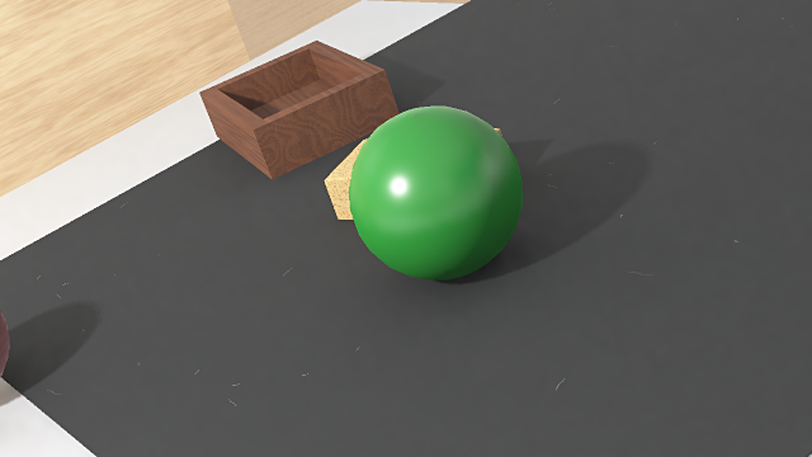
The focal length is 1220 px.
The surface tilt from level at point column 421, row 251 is 77 deg.
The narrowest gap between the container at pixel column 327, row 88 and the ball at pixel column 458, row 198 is 13.7 cm.
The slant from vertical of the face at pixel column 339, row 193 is 0 deg.
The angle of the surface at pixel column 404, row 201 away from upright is 26 deg.
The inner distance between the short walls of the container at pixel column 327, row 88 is 8.1 cm.
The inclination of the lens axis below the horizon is 25 deg.
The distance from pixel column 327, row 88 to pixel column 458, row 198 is 27.7 cm.
